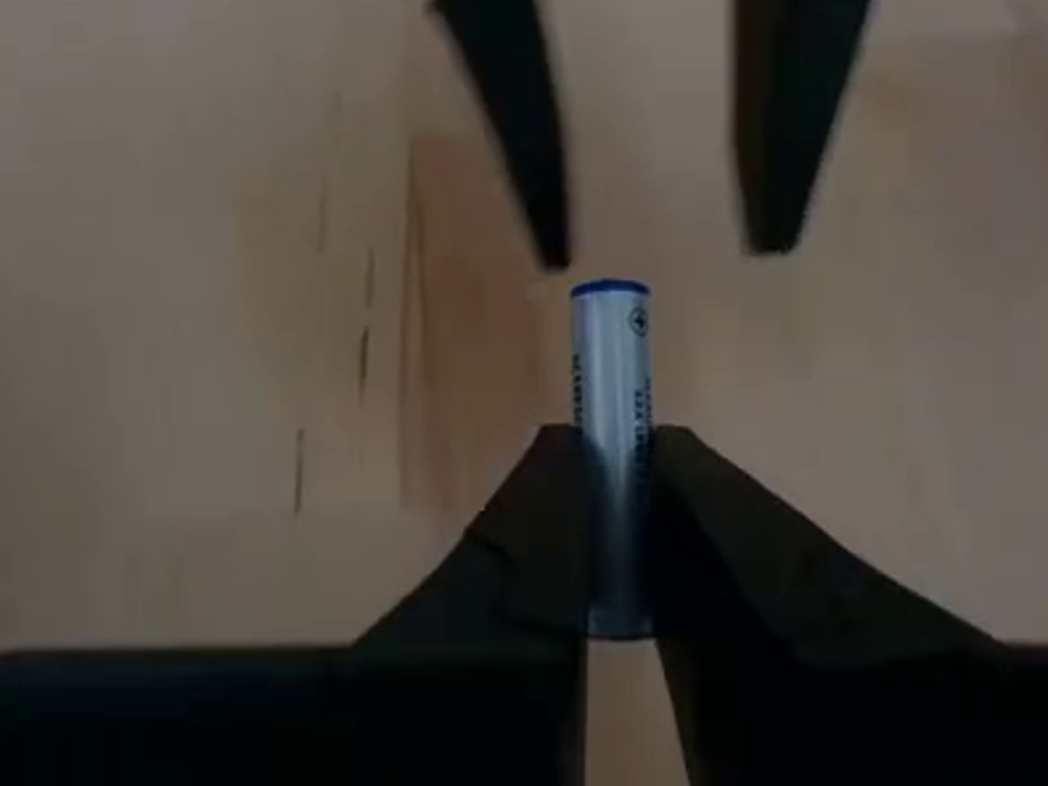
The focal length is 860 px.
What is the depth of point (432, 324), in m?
0.150
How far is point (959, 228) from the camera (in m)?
0.163
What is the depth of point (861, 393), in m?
0.147
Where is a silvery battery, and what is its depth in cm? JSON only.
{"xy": [612, 300], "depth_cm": 9.6}
